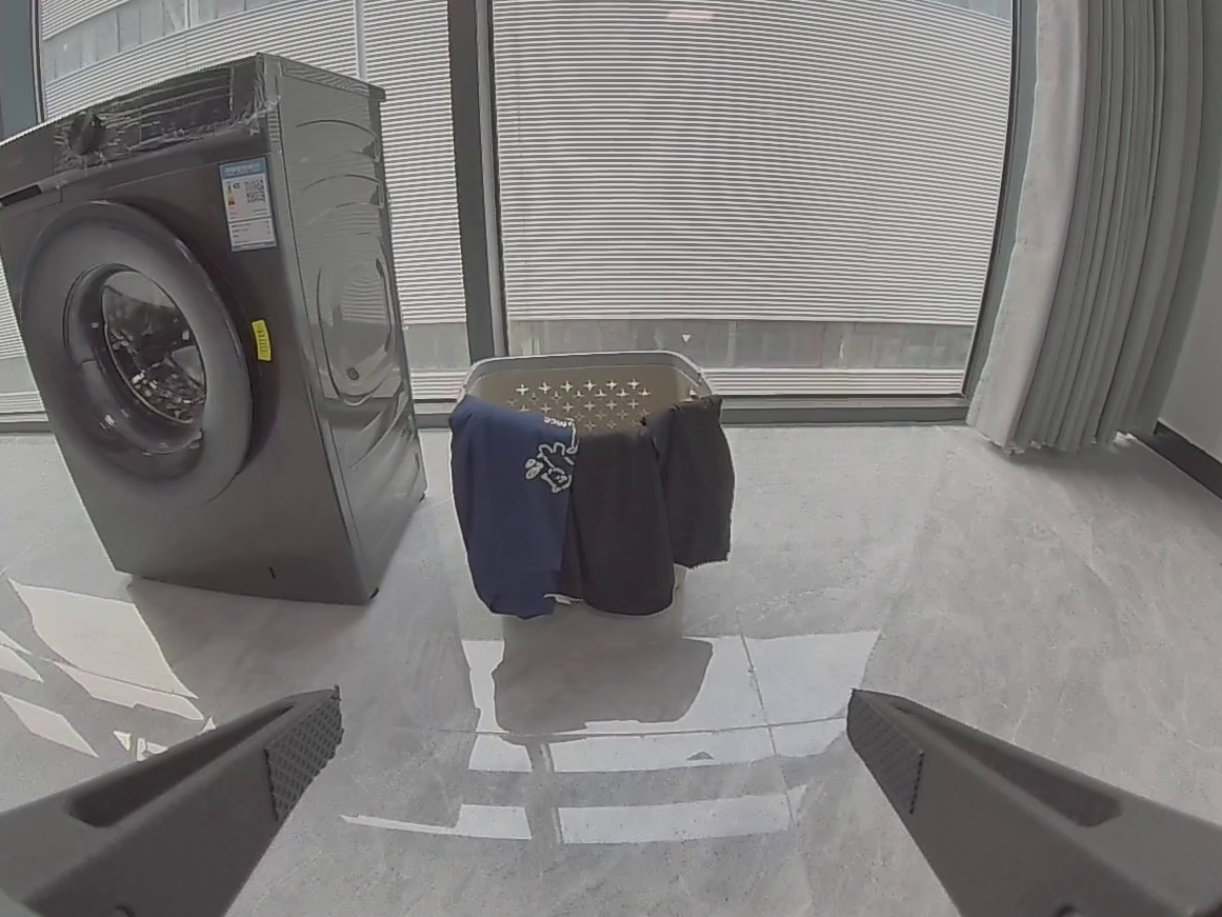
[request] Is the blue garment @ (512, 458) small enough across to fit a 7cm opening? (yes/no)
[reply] No.
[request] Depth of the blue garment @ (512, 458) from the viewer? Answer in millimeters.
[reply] 709mm.
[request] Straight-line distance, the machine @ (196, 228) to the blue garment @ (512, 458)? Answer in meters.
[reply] 0.513m.
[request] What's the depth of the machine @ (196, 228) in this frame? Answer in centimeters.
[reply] 59.3cm.
